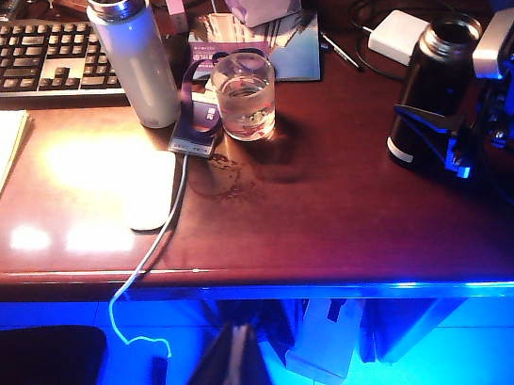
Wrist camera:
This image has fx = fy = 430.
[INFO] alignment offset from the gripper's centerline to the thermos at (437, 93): right 16.5 centimeters / down 7.3 centimeters
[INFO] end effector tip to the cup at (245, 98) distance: 42.8 centimeters
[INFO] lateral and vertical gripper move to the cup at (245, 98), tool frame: left 3.6 centimeters / down 10.2 centimeters
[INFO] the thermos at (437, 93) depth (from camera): 43.6 centimeters
